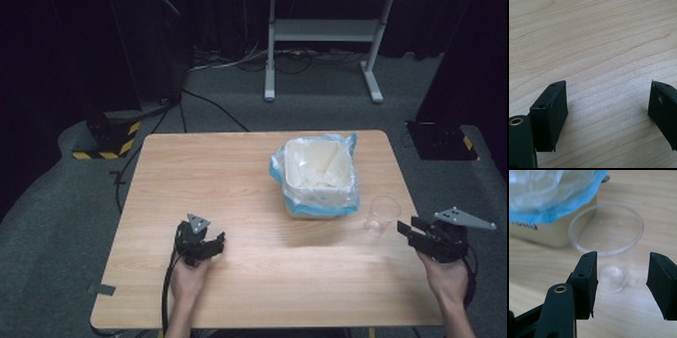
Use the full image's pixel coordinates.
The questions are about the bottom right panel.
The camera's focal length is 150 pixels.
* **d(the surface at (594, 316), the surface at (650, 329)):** 6.6 centimeters.
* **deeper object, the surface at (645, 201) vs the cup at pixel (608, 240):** The surface at (645, 201).
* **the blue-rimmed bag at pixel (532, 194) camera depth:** 16.0 centimeters.
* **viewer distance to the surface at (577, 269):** 8.2 centimeters.
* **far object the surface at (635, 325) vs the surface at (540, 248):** The surface at (540, 248).
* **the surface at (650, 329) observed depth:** 16.4 centimeters.
